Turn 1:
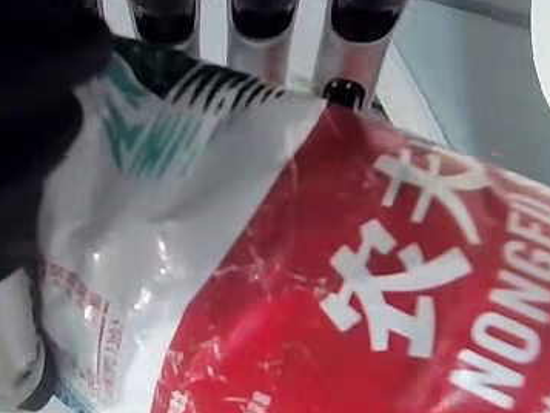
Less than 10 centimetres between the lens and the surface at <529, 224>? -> Yep
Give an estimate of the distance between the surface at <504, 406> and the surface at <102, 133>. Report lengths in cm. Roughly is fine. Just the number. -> 7
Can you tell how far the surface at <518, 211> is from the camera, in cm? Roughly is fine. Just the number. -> 8
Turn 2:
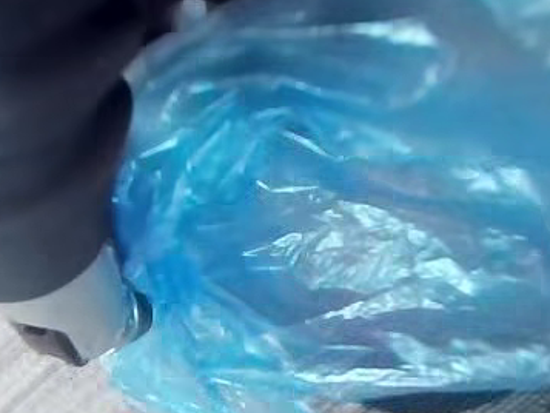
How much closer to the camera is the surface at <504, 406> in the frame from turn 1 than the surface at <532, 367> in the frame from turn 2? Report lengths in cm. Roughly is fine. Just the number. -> 7
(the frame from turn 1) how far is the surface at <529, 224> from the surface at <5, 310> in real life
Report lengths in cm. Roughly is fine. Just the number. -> 8
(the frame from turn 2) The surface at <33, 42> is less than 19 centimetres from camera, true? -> Yep
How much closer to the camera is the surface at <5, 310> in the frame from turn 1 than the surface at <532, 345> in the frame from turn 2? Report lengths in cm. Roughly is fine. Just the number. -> 7
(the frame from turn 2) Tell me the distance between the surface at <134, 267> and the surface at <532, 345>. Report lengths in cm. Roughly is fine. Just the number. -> 11
